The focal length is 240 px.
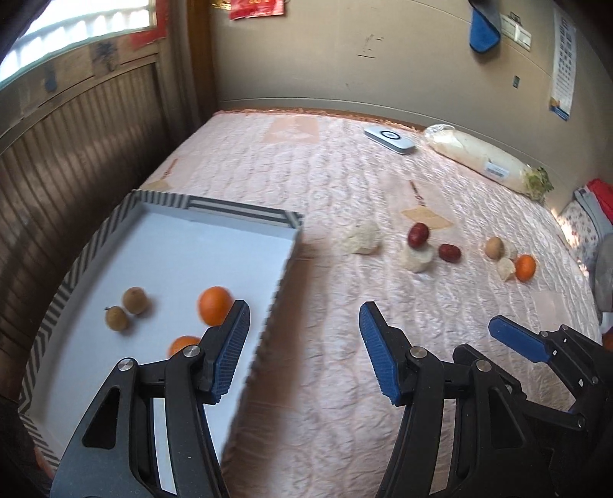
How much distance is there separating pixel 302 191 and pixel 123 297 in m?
0.233

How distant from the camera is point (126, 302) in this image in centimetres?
16.0

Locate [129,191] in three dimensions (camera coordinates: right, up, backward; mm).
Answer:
(-379, 128, -399)

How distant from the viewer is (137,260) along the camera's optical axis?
21.0 centimetres

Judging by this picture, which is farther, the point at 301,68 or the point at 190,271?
the point at 301,68

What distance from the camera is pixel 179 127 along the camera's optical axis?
0.529m

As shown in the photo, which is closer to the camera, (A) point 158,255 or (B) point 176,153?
(A) point 158,255

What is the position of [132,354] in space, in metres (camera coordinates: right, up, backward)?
(-0.146, -0.089, -0.149)

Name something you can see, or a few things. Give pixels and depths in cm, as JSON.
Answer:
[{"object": "tray", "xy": [285, 264], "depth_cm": 17.4}]

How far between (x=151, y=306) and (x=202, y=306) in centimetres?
7.1

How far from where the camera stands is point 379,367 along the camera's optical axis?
80 millimetres

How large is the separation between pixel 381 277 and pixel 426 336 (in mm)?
71

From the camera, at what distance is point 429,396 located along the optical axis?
0.174ft

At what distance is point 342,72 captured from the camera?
0.546m

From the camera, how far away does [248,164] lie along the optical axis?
1.083 ft

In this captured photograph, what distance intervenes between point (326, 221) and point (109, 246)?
25.9 centimetres

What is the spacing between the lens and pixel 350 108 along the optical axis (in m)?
0.632
